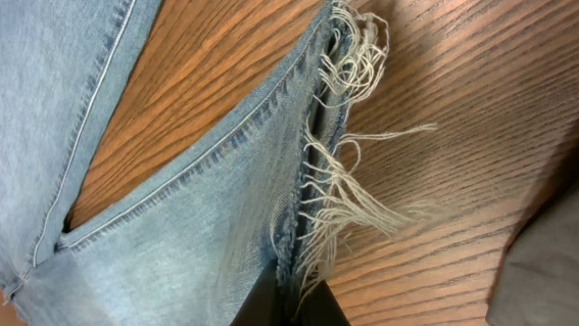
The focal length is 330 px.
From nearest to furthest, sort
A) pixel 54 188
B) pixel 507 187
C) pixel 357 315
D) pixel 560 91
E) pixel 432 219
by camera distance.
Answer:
1. pixel 560 91
2. pixel 507 187
3. pixel 432 219
4. pixel 357 315
5. pixel 54 188

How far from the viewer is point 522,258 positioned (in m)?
0.172

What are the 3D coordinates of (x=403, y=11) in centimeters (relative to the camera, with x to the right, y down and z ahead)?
(5.4, -7.1, 15.4)

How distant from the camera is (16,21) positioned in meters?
0.298

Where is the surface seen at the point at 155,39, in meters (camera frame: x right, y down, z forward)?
(-0.095, -0.087, 0.232)

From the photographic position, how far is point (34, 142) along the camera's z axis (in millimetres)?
369

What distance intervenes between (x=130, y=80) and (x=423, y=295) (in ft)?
0.871

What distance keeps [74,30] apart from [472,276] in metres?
0.342

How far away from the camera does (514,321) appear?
0.602 feet

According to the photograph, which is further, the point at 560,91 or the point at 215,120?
the point at 215,120

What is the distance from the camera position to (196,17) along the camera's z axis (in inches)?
8.23

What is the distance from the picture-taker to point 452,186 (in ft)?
0.580

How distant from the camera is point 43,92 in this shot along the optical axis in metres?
0.323

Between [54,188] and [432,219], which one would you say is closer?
[432,219]

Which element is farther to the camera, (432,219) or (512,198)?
(432,219)

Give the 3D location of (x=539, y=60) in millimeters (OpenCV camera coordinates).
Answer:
(106, -43, 138)

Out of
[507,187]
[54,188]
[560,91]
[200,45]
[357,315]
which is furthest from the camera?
[54,188]

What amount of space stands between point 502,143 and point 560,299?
3.41 inches

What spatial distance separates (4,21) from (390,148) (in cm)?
36.8

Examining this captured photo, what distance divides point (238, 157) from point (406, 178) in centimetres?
10.6

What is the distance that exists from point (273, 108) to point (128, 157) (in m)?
0.179

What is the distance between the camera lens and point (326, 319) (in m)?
0.061

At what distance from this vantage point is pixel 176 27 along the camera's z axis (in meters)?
0.219
